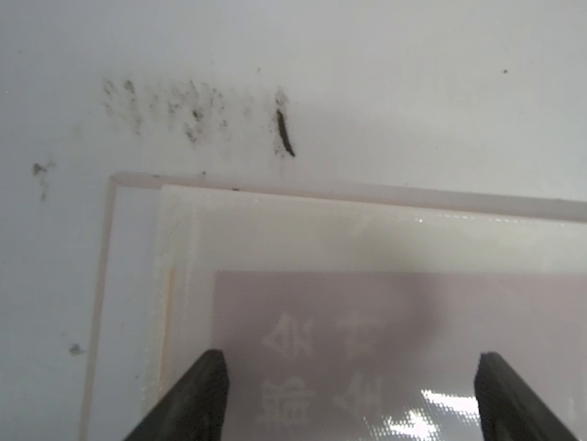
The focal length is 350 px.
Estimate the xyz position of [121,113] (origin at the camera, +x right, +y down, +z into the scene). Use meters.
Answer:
(-0.049, -0.030, 0.110)

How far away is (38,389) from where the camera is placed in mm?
116

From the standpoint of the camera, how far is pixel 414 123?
0.362ft

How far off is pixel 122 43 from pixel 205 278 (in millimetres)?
69

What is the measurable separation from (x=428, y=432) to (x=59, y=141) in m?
0.140

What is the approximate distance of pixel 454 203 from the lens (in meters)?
0.113

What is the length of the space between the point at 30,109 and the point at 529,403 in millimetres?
144

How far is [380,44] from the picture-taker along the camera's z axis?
108 millimetres

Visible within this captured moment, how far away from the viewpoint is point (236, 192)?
4.29 inches

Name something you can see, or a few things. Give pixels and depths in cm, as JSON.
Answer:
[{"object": "pinkish card", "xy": [417, 332], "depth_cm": 11.4}]

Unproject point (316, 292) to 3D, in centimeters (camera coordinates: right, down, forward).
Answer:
(0.8, 2.1, 11.3)

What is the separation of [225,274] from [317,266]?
0.027 m

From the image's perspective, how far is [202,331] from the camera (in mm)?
113

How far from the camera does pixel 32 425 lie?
116 mm

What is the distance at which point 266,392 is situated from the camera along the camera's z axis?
115 mm
